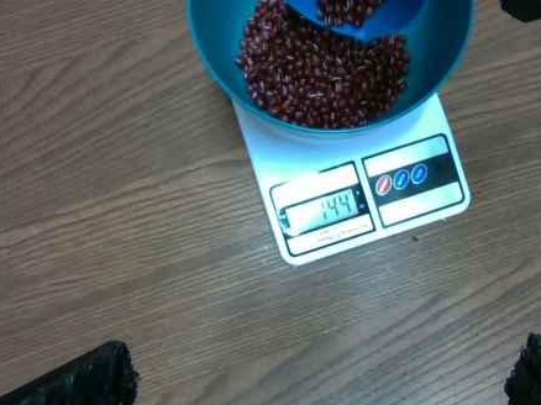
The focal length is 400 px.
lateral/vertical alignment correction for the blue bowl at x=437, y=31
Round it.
7 centimetres to the right, then 7 centimetres up
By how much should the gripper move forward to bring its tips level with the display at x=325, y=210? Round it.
21 centimetres
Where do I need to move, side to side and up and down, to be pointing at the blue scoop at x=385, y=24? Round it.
4 centimetres to the right, then 8 centimetres up
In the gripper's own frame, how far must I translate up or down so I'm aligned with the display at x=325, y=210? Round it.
5 centimetres down
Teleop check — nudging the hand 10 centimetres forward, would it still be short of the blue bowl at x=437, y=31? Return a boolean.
True
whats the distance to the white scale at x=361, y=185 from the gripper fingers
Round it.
22 centimetres
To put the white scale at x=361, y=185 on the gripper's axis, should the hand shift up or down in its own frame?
Down
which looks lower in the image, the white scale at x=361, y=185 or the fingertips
The fingertips
